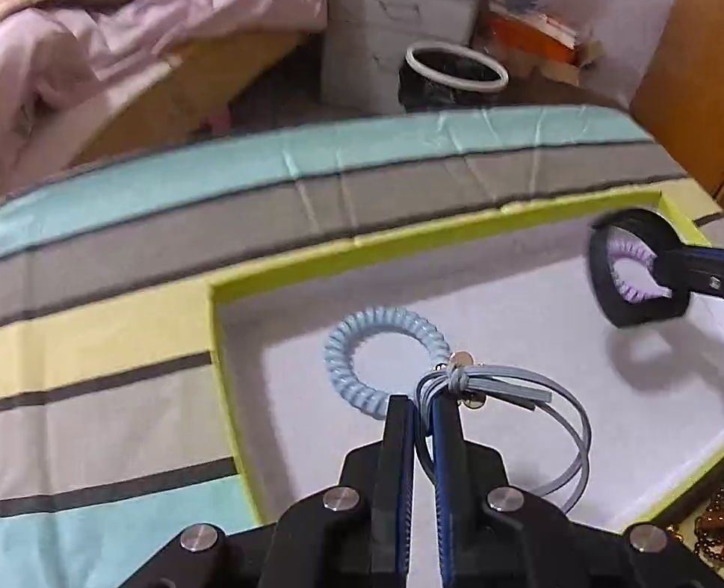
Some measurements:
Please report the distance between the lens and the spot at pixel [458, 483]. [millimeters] 80 mm
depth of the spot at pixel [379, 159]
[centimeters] 29.2 cm
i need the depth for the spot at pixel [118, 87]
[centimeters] 58.7 cm
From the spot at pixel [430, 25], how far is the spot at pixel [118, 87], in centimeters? 78.6 cm
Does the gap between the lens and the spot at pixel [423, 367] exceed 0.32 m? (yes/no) no
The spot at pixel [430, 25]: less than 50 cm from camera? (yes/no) no
